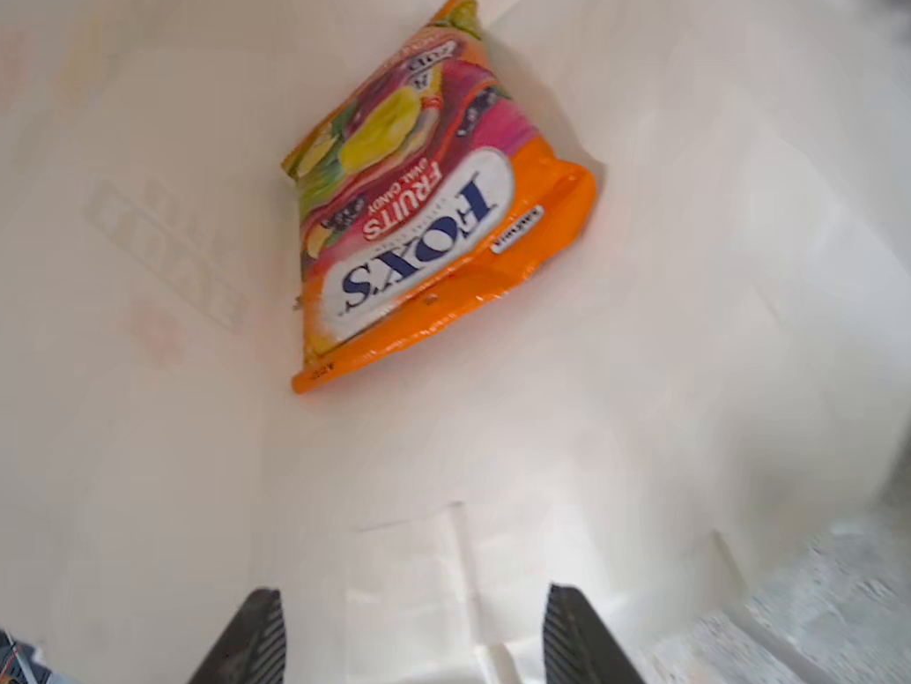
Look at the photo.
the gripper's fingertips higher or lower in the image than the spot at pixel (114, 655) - higher
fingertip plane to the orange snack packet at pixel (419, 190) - 16.8 centimetres
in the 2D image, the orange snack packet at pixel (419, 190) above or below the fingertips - above
